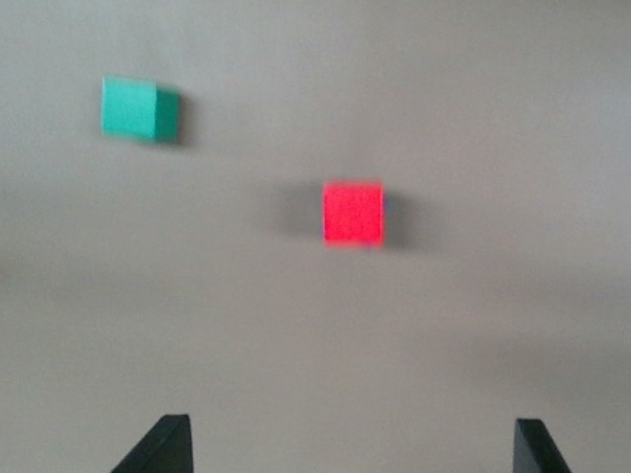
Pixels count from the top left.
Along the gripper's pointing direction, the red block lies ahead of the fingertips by 34.2 centimeters.
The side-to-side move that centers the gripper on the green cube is 21.5 centimeters left.
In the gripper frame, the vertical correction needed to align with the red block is 3.7 centimeters up.
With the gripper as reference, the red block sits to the left.
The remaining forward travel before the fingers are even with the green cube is 34.6 centimeters.
